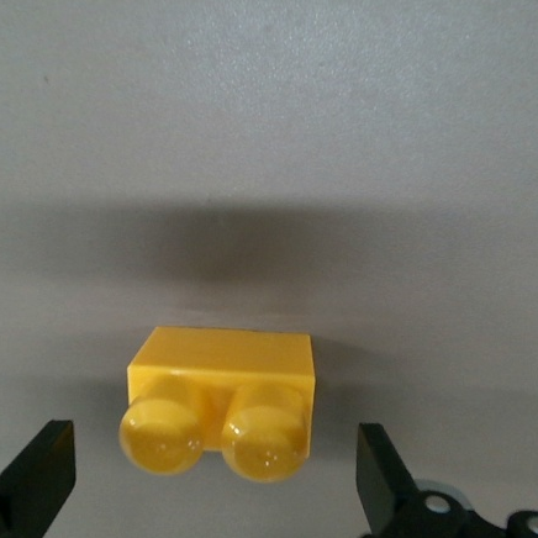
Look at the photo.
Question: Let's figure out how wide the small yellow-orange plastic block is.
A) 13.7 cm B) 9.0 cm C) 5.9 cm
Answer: C

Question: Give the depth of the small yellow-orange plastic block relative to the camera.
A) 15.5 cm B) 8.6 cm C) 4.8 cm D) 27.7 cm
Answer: A

